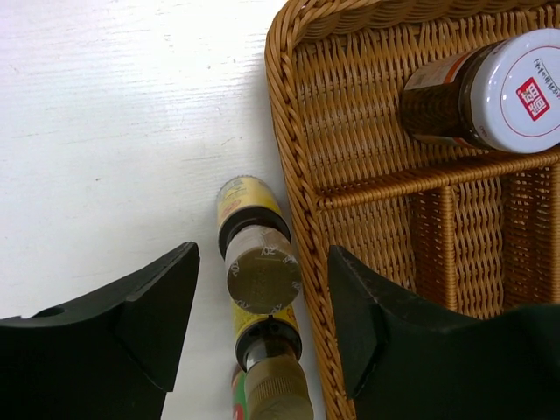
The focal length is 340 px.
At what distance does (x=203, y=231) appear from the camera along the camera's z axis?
0.895 feet

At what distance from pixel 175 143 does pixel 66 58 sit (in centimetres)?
9.1

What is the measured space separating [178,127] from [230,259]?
157mm

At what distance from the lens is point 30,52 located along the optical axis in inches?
9.06

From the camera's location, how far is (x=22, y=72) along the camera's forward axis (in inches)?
9.13

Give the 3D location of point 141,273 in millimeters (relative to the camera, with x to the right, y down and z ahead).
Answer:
(-41, 19, 106)

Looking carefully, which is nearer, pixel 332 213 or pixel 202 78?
pixel 202 78

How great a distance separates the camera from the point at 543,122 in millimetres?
178

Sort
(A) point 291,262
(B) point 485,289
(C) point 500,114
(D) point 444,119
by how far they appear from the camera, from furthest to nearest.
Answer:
(B) point 485,289 > (D) point 444,119 > (C) point 500,114 > (A) point 291,262

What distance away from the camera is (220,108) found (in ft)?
0.833

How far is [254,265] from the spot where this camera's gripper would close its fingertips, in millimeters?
26

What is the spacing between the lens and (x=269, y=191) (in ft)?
0.796

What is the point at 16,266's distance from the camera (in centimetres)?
26.0

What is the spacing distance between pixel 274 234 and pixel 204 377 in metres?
0.223

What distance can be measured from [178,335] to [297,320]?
0.198 m

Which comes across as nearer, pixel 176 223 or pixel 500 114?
pixel 500 114

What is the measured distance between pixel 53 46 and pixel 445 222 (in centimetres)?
29.3

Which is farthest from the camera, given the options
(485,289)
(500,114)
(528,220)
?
(485,289)

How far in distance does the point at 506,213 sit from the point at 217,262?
25.1 centimetres

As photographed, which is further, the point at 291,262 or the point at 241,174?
the point at 241,174

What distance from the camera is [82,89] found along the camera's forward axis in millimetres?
239

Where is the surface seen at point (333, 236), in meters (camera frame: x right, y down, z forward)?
(0.049, 0.019, 0.282)

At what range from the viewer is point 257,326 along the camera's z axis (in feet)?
0.604

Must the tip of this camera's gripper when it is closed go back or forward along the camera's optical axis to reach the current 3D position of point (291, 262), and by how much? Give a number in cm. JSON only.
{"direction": "back", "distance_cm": 2.3}

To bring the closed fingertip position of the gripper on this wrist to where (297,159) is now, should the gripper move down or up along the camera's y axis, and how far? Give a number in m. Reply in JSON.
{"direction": "up", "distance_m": 0.050}

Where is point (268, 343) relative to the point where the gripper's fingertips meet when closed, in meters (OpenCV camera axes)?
(0.003, 0.048, 0.022)

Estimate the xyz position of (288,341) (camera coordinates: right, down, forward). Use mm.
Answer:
(8, 66, 176)
